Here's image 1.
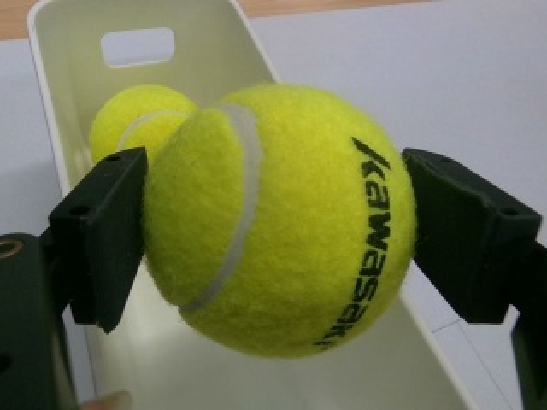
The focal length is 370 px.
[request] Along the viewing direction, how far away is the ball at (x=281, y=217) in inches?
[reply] 3.0 in
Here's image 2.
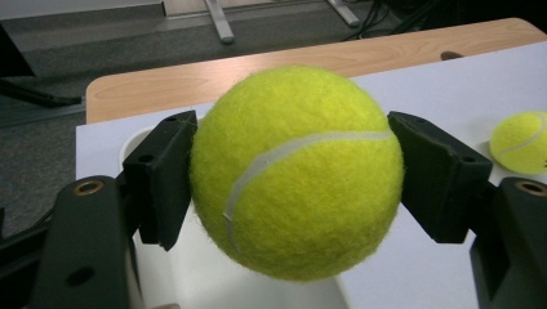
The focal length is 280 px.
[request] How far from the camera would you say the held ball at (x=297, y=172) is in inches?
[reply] 2.9 in
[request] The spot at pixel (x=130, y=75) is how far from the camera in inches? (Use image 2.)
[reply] 14.6 in
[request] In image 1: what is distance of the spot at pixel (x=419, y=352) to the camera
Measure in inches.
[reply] 4.8 in
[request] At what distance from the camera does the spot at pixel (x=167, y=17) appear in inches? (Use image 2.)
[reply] 62.1 in
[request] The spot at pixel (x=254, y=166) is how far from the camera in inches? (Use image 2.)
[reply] 3.0 in
